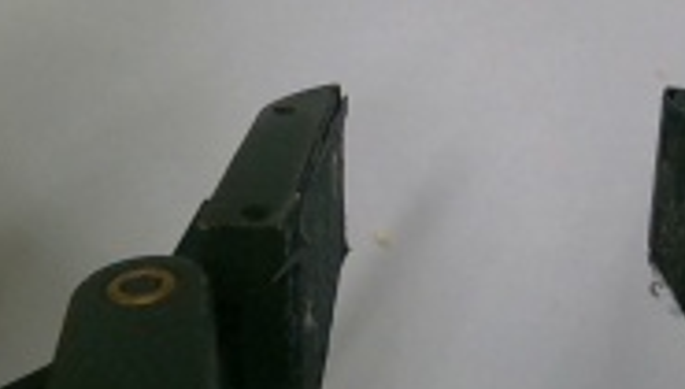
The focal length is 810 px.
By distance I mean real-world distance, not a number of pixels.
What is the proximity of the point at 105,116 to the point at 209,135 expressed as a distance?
2.0cm

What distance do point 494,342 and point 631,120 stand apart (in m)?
0.06

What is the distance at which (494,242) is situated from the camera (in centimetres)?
15.7

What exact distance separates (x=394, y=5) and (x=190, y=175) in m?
0.06

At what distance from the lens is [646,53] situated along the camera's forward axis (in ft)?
0.57

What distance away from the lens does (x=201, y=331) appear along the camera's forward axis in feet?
0.22

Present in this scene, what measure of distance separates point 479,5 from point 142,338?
0.421 ft

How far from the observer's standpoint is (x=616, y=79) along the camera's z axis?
0.563 ft

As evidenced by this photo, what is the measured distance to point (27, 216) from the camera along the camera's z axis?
14.9 cm

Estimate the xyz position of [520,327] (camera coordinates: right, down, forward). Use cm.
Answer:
(3.4, 2.5, 15.1)

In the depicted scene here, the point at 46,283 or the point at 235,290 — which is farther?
the point at 46,283

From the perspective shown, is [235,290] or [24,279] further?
[24,279]

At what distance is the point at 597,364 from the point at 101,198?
0.10m

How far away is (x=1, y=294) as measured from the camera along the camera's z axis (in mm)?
145

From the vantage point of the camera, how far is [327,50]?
16.7 centimetres

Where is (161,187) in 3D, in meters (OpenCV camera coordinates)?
(-0.033, -0.002, 0.154)

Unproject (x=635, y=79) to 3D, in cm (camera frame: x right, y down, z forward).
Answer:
(6.5, -2.6, 17.2)

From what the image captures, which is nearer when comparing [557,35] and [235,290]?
[235,290]

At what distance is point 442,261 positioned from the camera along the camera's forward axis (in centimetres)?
15.4

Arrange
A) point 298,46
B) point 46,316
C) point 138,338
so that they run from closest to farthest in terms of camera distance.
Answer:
point 138,338
point 46,316
point 298,46

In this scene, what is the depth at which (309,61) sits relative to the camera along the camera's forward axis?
0.543 ft

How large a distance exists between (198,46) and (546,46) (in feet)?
0.24

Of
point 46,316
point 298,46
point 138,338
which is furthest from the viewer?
point 298,46
